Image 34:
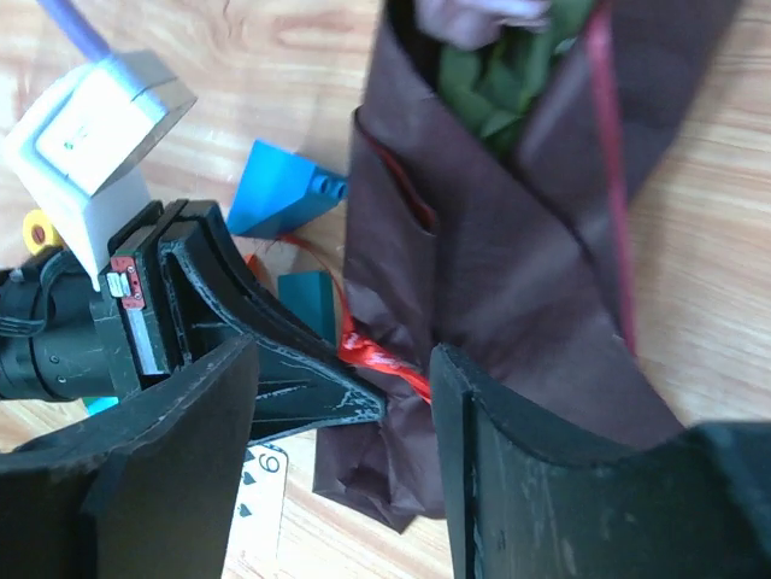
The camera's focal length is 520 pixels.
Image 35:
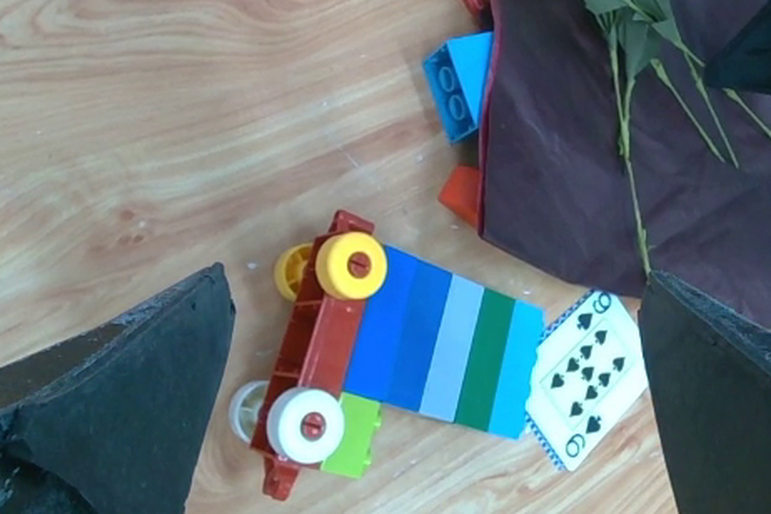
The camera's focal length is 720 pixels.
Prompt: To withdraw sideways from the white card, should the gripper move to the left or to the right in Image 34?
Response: Right.

